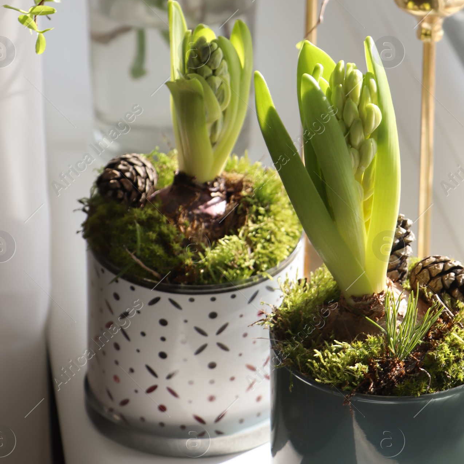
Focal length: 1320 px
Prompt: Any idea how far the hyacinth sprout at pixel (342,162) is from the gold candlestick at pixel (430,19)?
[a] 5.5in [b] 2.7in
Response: a

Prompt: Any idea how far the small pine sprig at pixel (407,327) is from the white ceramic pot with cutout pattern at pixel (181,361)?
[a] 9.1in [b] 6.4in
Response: b

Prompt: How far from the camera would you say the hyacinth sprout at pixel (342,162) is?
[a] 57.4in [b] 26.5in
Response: b

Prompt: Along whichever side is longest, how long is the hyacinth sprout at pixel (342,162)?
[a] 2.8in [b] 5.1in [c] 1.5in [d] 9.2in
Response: b

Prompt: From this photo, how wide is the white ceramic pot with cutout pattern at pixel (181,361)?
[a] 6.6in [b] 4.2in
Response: b

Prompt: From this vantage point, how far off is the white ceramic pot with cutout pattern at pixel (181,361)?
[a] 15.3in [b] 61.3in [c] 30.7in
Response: c

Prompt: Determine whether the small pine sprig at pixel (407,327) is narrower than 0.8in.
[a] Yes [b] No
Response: b

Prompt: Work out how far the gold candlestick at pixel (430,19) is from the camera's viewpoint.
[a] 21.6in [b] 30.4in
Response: b

